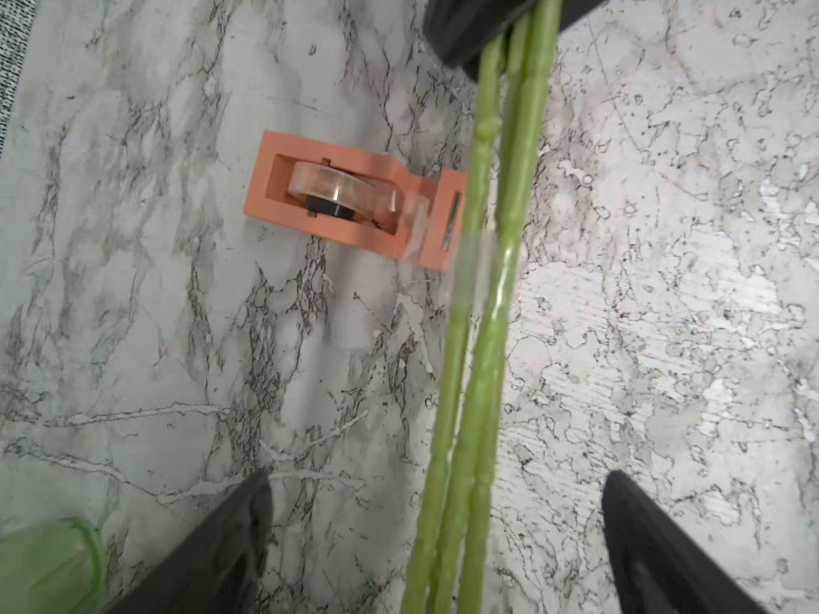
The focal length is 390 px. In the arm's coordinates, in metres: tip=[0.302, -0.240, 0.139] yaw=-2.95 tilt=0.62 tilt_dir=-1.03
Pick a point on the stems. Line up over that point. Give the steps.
Stems: pixel (474, 400)
Going straight down, the gripper lands at: (428, 492)
Error right in the image ≈ 0.014 m
Error up in the image ≈ 0.024 m
Image right, in the arm's axes = (cos(yaw), sin(yaw)) = (cos(-2.95), sin(-2.95)) = (-0.982, -0.190)
Image up, in the arm's axes = (-sin(yaw), cos(yaw)) = (0.190, -0.982)
Move = error right * image right + error up * image up = 0.014 * (-0.982, -0.190) + 0.024 * (0.190, -0.982) = (-0.009, -0.026) m
New position = tip + move = (0.302, -0.240) + (-0.009, -0.026) = (0.293, -0.266) m
Distance to move = sqrt((-0.009)^2 + (-0.026)^2) = 0.028 m
Lined up before moving (within 0.02 m)? 0.028 >= 0.02, so no
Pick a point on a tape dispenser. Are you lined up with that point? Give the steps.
Tape dispenser: pixel (339, 195)
Going straight down, the gripper lands at: (428, 492)
Error right in the image ≈ -0.058 m
Error up in the image ≈ 0.092 m
Image right, in the arm's axes = (cos(yaw), sin(yaw)) = (cos(-2.95), sin(-2.95)) = (-0.982, -0.190)
Image up, in the arm's axes = (-sin(yaw), cos(yaw)) = (0.190, -0.982)
Move = error right * image right + error up * image up = -0.058 * (-0.982, -0.190) + 0.092 * (0.190, -0.982) = (0.074, -0.079) m
New position = tip + move = (0.302, -0.240) + (0.074, -0.079) = (0.376, -0.319) m
Distance to move = sqrt(0.074^2 + (-0.079)^2) = 0.108 m
Lined up (within 0.02 m)? 0.108 >= 0.02, so no
